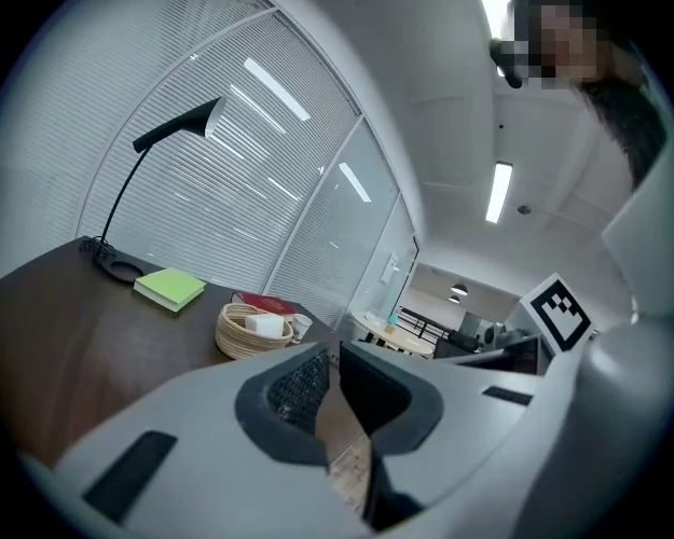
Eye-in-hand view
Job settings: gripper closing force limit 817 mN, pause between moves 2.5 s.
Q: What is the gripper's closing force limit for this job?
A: The gripper's closing force limit is 817 mN.
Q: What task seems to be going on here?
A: Handling or tidying items on a desk
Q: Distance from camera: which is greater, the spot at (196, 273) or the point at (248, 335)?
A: spot at (196, 273)
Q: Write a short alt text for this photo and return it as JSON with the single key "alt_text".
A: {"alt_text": "Fisheye view past a gripper's jaws toward a dark desk with a black lamp, a green pad and a woven basket, in a room with glass partitions and blinds."}
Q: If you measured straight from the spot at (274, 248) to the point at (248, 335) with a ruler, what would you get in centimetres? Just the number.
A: 71.7
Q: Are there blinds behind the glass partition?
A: Yes, the glass partition has closed horizontal blinds.
